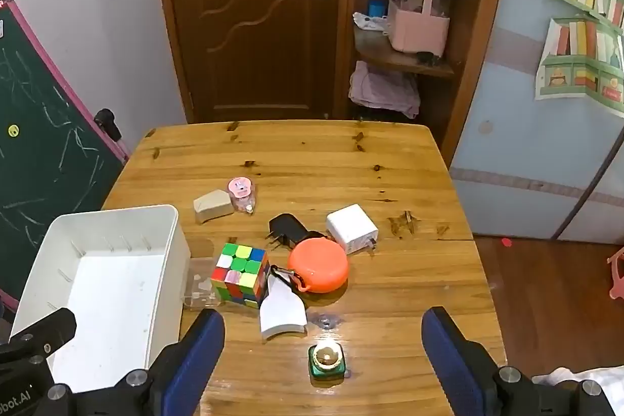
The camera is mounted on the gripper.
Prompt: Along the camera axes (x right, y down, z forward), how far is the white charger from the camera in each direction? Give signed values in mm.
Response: (35, -8, 439)

